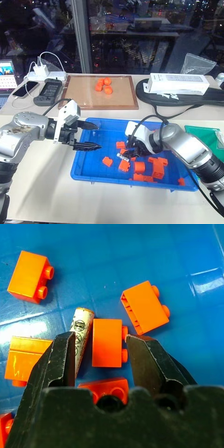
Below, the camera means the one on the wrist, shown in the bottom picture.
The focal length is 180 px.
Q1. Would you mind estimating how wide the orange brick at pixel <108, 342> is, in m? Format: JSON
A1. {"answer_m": 0.018}

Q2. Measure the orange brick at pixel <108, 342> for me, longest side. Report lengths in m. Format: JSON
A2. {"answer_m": 0.030}

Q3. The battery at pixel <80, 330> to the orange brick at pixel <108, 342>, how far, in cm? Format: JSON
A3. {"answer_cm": 1.8}

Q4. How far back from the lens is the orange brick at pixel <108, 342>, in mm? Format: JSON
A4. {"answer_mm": 114}

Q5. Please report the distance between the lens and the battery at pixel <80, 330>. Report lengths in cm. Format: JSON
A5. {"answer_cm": 11.6}

